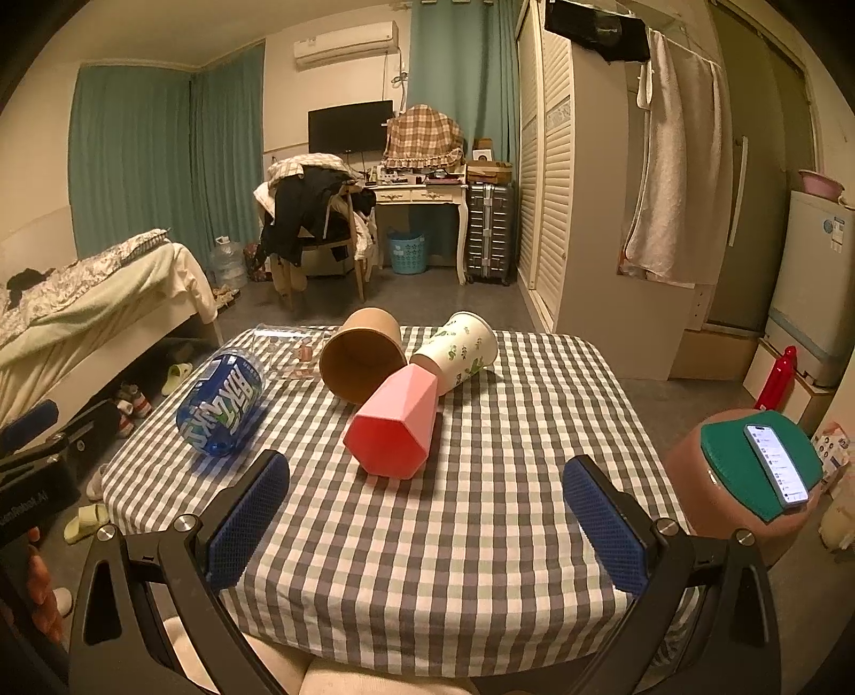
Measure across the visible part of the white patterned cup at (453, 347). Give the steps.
Actual span ≈ 6.0 cm
Edge pixels: (437, 330), (476, 372)
Apparent span = √((476 - 437)² + (372 - 330)²) = 57 px
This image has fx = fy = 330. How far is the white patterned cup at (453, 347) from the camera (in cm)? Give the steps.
Depth = focal length · actual span / apparent span = 330 · 6.0 / 57 = 34.7 cm
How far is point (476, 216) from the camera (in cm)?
204.1
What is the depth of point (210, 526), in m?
0.061
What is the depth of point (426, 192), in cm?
200.0
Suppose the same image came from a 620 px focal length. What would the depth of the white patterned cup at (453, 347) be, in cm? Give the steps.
Depth = focal length · actual span / apparent span = 620 · 6.0 / 57 = 65.3 cm
